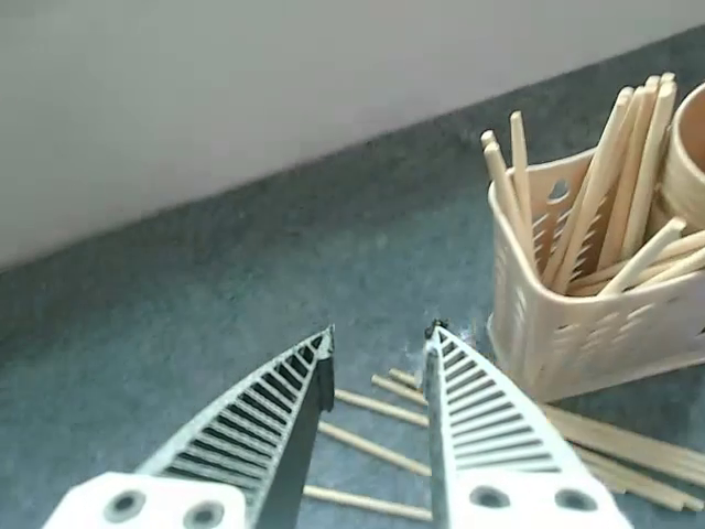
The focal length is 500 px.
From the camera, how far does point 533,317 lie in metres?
0.227

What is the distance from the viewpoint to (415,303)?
384mm

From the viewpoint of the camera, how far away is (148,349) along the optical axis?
1.364ft

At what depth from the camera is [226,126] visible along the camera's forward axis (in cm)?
44.0

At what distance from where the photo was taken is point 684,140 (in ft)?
0.711

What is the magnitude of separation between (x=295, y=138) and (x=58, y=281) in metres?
0.266

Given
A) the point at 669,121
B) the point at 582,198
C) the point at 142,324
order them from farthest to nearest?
the point at 142,324 > the point at 582,198 > the point at 669,121

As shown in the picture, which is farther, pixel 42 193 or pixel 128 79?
pixel 42 193

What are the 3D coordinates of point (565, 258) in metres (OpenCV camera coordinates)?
(0.115, -0.002, 0.268)

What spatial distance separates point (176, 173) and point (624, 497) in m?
0.431

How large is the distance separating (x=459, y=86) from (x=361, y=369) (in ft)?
0.910

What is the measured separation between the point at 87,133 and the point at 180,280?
5.61 inches

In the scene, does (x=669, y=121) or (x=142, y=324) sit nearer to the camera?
(x=669, y=121)

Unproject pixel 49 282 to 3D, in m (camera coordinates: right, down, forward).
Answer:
(-0.293, 0.019, 0.482)

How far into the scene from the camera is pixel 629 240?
0.246 meters

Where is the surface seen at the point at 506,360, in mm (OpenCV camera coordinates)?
(103, 66, 335)

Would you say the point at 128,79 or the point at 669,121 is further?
the point at 128,79

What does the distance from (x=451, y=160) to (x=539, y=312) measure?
26.0 cm

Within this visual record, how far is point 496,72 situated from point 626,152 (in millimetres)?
262

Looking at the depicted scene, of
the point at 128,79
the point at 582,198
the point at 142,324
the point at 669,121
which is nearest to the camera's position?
the point at 669,121

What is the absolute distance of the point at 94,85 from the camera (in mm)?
381

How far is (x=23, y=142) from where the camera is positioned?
0.405 m

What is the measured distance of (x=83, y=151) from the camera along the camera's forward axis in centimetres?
42.6
